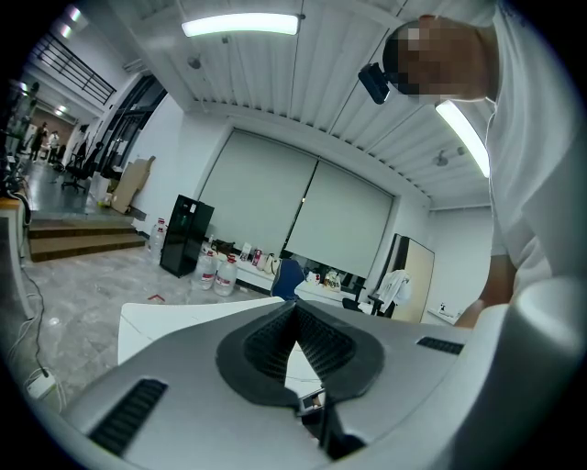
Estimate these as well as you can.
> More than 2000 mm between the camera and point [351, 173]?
Yes
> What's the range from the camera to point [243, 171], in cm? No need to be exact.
242 cm
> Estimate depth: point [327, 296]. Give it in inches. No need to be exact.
91 in
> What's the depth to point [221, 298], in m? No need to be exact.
1.69 m
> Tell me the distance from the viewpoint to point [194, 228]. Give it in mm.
1699 mm
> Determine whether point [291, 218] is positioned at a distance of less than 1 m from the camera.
No
